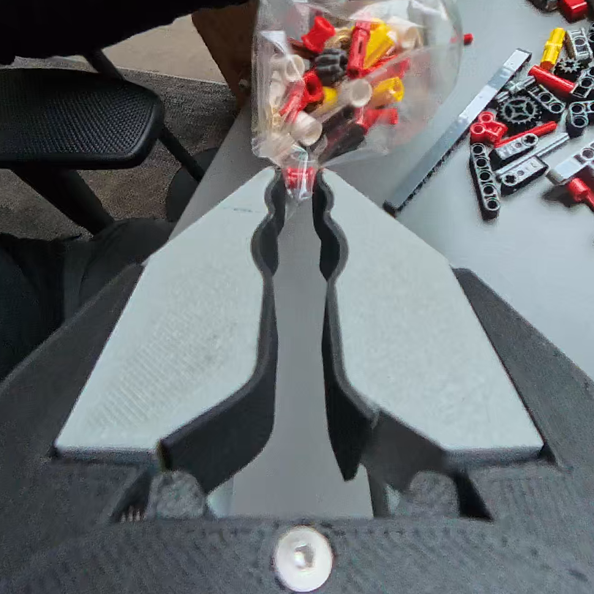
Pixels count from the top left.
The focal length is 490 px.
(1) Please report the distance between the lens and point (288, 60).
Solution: 0.130 m.
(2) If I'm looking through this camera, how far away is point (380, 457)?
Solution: 0.075 m.
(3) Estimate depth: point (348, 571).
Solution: 0.054 m.
